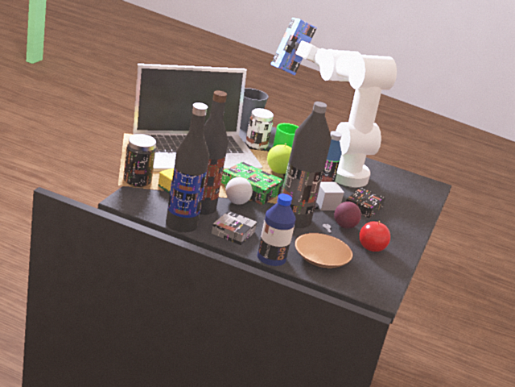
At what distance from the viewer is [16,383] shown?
224.5 cm

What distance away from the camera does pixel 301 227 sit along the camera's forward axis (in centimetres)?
200.1

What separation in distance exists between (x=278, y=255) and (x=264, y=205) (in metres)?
0.275

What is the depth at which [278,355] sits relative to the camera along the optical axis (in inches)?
62.32

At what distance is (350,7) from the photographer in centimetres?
485.8

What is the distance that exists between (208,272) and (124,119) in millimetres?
2466

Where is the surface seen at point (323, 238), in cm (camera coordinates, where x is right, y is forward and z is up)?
(15.6, 193.5, -10.6)

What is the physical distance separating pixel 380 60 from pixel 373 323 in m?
0.892

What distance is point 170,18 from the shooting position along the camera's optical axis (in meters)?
5.502

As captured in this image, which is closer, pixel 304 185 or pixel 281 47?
pixel 304 185

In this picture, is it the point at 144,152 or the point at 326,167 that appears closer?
the point at 144,152

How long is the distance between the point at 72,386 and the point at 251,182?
657 mm

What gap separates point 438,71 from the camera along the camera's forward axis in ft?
15.459

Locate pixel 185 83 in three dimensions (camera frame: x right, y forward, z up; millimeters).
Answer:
(-202, 2285, 308)

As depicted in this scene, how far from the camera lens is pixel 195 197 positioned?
6.068 ft

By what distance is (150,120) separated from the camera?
2.284 metres

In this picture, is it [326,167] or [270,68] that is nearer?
[326,167]
